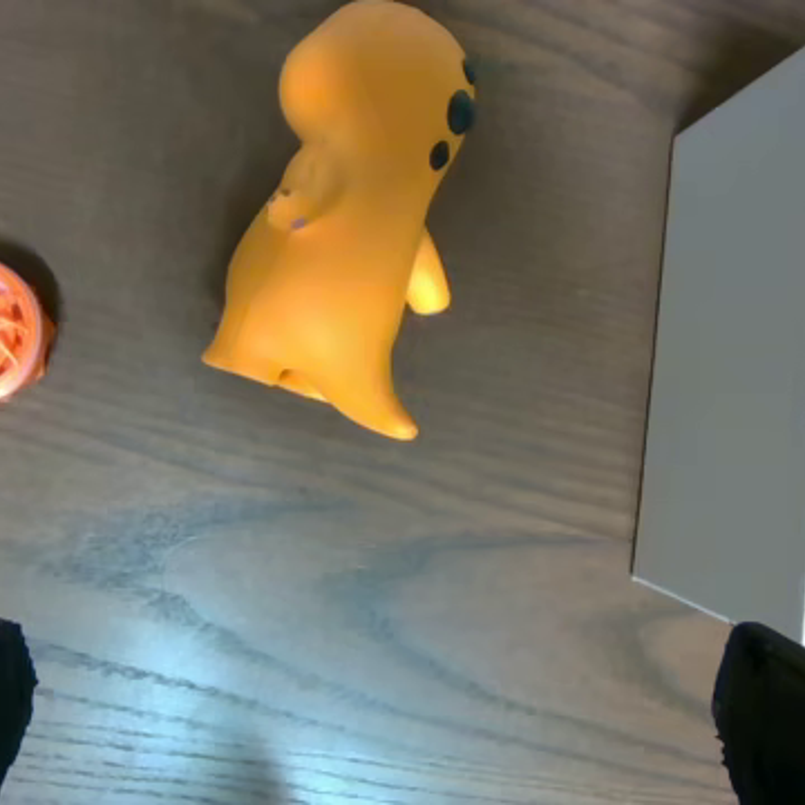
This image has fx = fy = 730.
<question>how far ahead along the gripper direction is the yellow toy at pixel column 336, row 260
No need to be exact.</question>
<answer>15cm along the approach axis.</answer>
